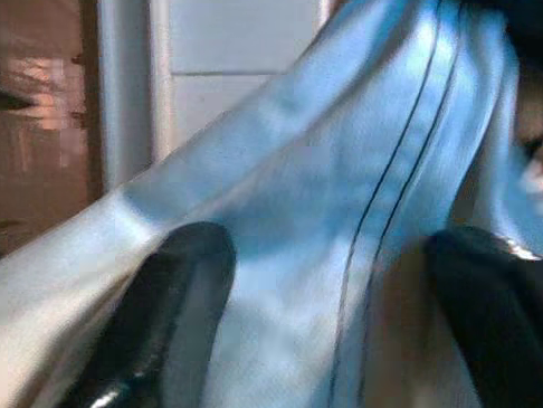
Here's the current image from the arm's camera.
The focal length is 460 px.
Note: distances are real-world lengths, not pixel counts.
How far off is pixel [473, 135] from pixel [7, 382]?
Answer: 0.108 m
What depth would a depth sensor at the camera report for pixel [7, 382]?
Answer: 0.082 m
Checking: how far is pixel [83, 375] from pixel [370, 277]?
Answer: 0.063 m
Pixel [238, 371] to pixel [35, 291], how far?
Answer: 0.044 m
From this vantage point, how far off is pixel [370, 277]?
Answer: 0.102 m
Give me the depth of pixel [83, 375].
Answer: 0.061 m
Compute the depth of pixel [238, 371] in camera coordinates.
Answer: 0.093 m
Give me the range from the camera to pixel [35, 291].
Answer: 0.094 m
